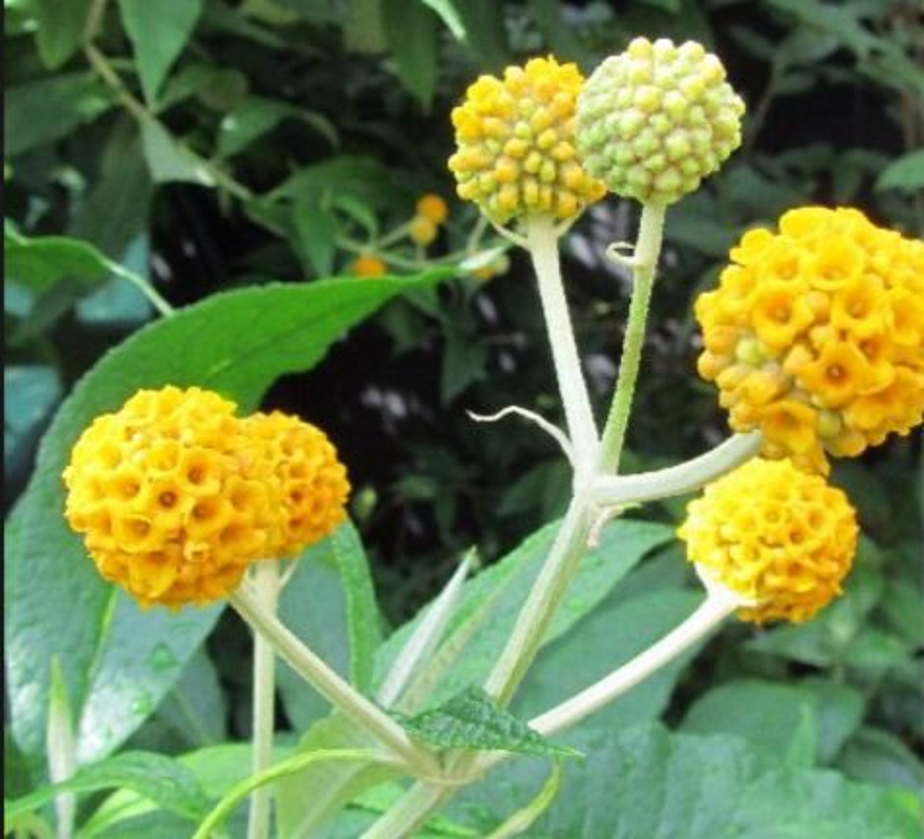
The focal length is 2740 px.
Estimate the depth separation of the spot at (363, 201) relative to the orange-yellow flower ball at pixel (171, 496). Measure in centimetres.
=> About 23.1cm.
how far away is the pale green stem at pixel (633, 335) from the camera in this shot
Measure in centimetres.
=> About 25.5cm.
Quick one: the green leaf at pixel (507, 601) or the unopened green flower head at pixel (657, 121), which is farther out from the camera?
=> The green leaf.
